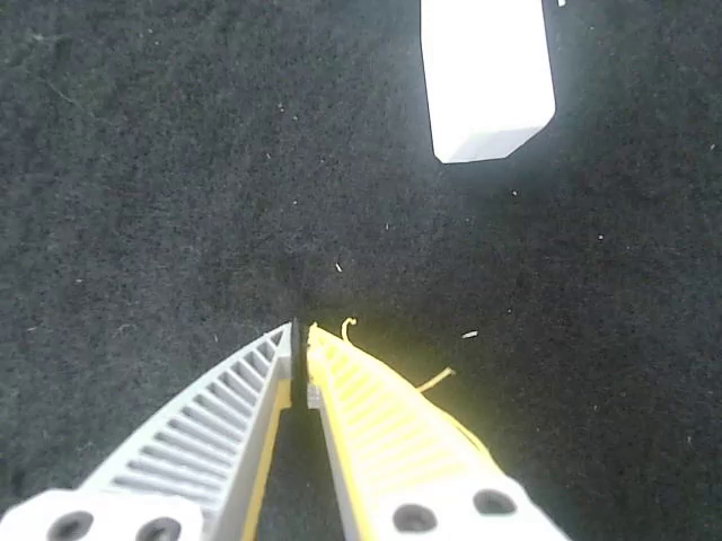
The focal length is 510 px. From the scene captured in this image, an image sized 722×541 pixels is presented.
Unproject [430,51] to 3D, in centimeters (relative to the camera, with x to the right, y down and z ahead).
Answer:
(2.2, -5.6, 13.7)

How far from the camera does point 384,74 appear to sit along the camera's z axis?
5.62 inches

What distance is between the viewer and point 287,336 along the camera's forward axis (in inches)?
4.93

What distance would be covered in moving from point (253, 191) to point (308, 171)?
0.62 inches

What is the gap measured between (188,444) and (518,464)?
89 millimetres

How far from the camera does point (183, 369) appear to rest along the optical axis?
134 millimetres

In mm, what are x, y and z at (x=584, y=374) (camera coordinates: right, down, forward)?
(64, 30, 139)

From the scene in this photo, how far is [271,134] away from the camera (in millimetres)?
140

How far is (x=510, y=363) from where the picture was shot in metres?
0.14

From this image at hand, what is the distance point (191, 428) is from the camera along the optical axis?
0.09 meters

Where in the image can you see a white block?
(487, 73)

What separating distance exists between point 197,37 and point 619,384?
0.487 feet

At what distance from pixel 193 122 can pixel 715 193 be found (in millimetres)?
147

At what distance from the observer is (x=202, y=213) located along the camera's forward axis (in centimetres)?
13.8

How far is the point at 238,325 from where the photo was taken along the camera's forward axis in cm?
13.6
